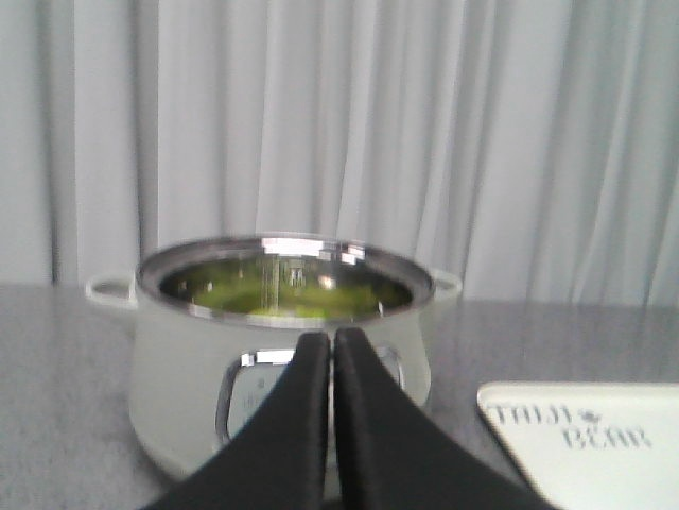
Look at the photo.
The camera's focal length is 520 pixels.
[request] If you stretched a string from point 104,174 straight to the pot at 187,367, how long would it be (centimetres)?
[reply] 49.6
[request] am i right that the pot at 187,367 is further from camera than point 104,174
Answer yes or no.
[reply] No.
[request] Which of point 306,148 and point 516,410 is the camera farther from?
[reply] point 306,148
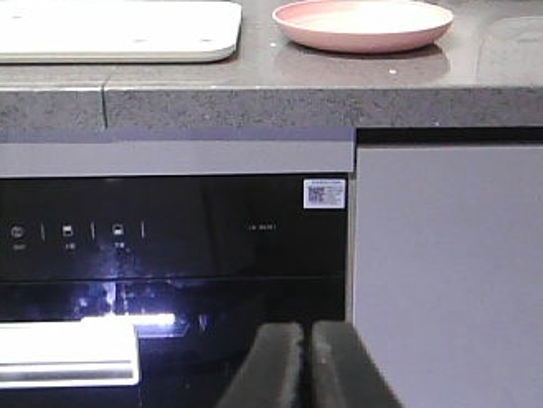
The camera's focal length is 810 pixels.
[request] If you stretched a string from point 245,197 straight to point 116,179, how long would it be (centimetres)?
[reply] 12.1
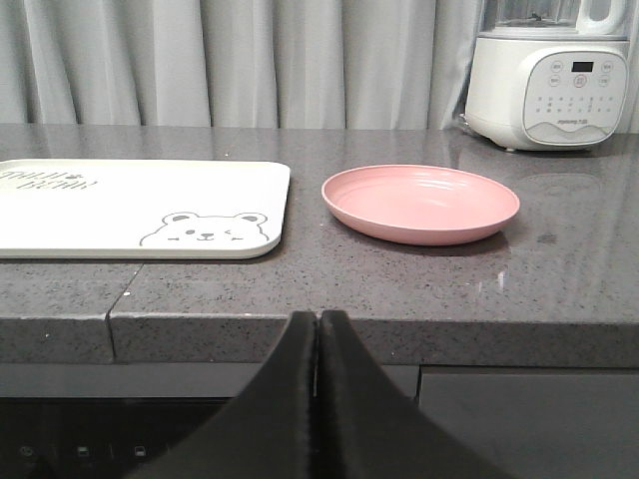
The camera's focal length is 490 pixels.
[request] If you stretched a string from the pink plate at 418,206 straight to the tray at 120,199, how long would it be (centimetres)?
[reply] 32.7
